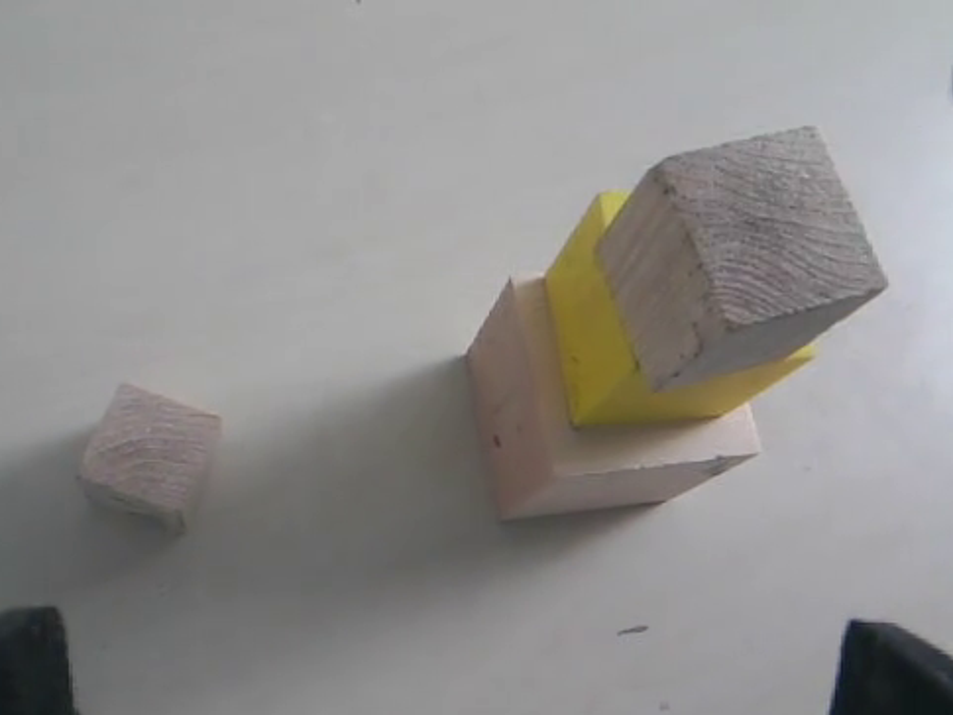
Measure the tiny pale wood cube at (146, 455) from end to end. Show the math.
Real size: about 4.2 cm
Edges: (92, 436), (207, 477)
Size in pixels = sqrt((207 - 92)^2 + (477 - 436)^2) = 122 px
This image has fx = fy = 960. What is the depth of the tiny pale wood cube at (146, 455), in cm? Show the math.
Depth = focal length * real size / size in pixels = 960 * 4.2 / 122 = 33.0 cm
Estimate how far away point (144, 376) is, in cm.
39.5
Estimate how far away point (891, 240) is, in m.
0.496
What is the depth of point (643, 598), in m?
0.410
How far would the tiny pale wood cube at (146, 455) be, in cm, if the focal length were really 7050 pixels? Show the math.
Depth = focal length * real size / size in pixels = 7050 * 4.2 / 122 = 242.7 cm
